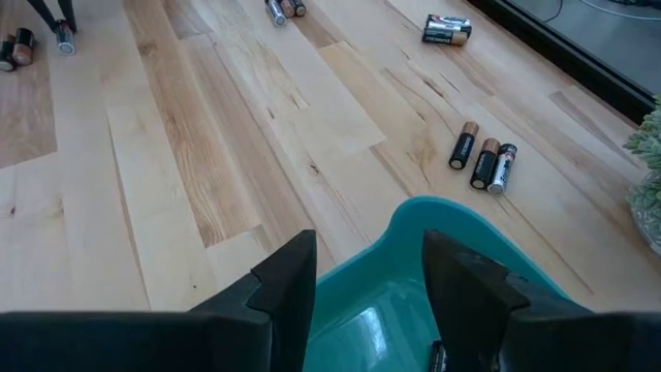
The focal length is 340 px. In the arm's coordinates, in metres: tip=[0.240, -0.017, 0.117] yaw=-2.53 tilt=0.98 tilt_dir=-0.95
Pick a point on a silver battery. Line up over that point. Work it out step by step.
Silver battery: at (276, 17)
Spot straight below the gripper: (355, 331)
Error right in the picture ≈ -0.084 m
Error up in the picture ≈ 0.340 m
Picture right, in the arm's axes = (cos(yaw), sin(yaw)) = (cos(-2.53), sin(-2.53)) = (-0.819, -0.574)
Picture up, in the arm's axes = (-sin(yaw), cos(yaw)) = (0.574, -0.819)
Move = error right · picture right + error up · picture up = -0.084 · (-0.819, -0.574) + 0.340 · (0.574, -0.819) = (0.264, -0.230) m
Goal = tip + move = (0.240, -0.017) + (0.264, -0.230) = (0.504, -0.247) m
Length of the move = √(0.264² + (-0.230)²) = 0.350 m
Lined up already (within 0.02 m)? 0.350 ≥ 0.02, so no
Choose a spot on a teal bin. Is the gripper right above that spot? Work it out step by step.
Teal bin: at (373, 331)
Spot straight below the gripper: (355, 331)
Error right in the picture ≈ 0.011 m
Error up in the picture ≈ 0.001 m
Picture right, in the arm's axes = (cos(yaw), sin(yaw)) = (cos(-2.53), sin(-2.53)) = (-0.819, -0.574)
Picture up, in the arm's axes = (-sin(yaw), cos(yaw)) = (0.574, -0.819)
Move = error right · picture right + error up · picture up = 0.011 · (-0.819, -0.574) + 0.001 · (0.574, -0.819) = (-0.008, -0.007) m
Goal = tip + move = (0.240, -0.017) + (-0.008, -0.007) = (0.232, -0.024) m
Length of the move = √((-0.008)² + (-0.007)²) = 0.011 m
Lined up (within 0.02 m)? 0.011 < 0.02, so yes
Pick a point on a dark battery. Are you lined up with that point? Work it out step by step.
Dark battery: at (480, 179)
Spot straight below the gripper: (355, 331)
Error right in the picture ≈ 0.103 m
Error up in the picture ≈ 0.111 m
Picture right, in the arm's axes = (cos(yaw), sin(yaw)) = (cos(-2.53), sin(-2.53)) = (-0.819, -0.574)
Picture up, in the arm's axes = (-sin(yaw), cos(yaw)) = (0.574, -0.819)
Move = error right · picture right + error up · picture up = 0.103 · (-0.819, -0.574) + 0.111 · (0.574, -0.819) = (-0.021, -0.150) m
Goal = tip + move = (0.240, -0.017) + (-0.021, -0.150) = (0.219, -0.167) m
Length of the move = √((-0.021)² + (-0.150)²) = 0.151 m
Lined up (within 0.02 m)? 0.151 ≥ 0.02, so no
